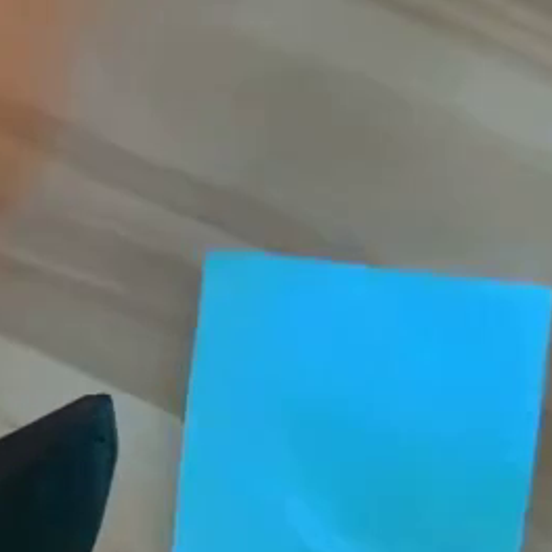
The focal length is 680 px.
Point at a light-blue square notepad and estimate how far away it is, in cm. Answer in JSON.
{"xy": [362, 439], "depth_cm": 15.1}
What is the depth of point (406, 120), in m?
0.15
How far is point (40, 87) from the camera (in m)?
0.17
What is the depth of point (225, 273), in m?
0.15
